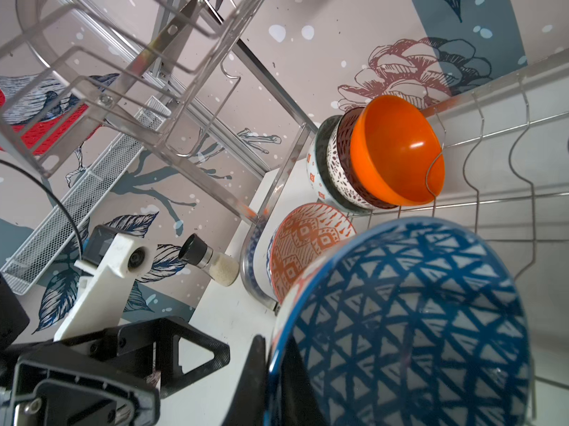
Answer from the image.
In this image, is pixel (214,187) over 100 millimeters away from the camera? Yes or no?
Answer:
Yes.
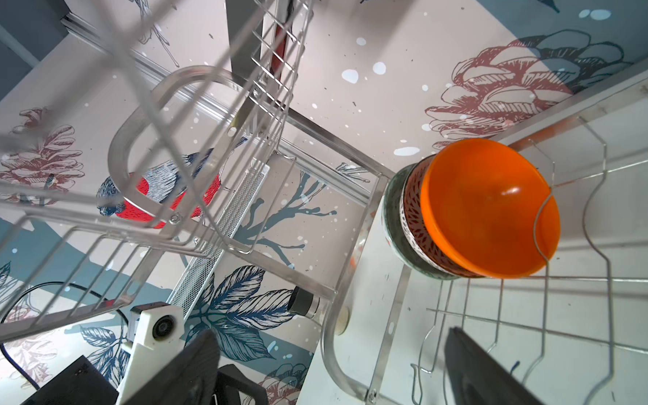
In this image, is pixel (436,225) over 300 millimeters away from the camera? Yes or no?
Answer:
No.
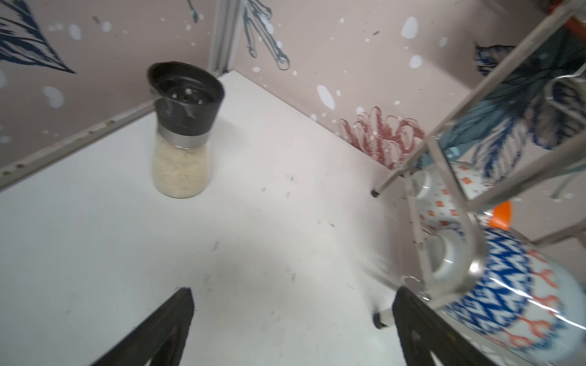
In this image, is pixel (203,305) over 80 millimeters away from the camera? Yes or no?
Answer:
Yes.
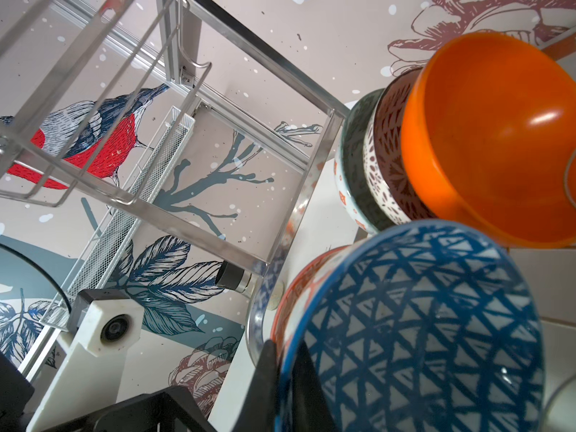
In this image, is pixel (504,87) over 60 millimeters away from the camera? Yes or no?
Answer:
Yes.
